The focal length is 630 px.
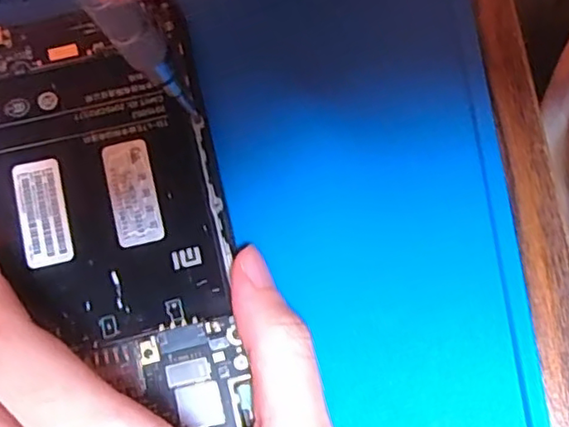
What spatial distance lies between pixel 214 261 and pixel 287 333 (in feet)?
0.107

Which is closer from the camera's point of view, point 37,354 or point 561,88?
point 37,354

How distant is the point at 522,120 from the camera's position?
7.42 inches

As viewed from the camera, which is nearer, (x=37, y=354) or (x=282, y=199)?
(x=37, y=354)

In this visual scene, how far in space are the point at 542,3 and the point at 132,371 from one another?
44.3 cm

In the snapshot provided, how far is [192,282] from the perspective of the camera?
173mm

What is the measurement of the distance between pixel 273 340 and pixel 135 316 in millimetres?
42

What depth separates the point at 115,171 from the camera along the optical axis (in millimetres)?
182

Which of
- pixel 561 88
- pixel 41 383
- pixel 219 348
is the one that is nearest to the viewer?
pixel 41 383

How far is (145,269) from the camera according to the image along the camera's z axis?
0.572ft

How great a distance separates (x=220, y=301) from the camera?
0.170m

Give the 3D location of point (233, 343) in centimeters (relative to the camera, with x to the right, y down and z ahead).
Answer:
(-1.3, 3.5, 16.6)

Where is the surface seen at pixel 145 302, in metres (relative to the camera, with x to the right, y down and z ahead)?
(-0.038, 0.024, 0.172)

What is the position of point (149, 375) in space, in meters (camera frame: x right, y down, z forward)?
(-0.035, 0.043, 0.164)

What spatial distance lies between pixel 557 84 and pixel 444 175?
0.255m

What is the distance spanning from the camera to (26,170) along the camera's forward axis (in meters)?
0.182

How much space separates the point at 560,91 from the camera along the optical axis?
1.279 feet

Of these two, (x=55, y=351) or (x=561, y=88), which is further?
(x=561, y=88)

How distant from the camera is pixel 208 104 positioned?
7.32 inches

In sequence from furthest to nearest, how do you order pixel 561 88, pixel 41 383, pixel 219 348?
pixel 561 88
pixel 219 348
pixel 41 383

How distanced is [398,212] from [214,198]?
0.054 meters

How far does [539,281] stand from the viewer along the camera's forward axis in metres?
0.177
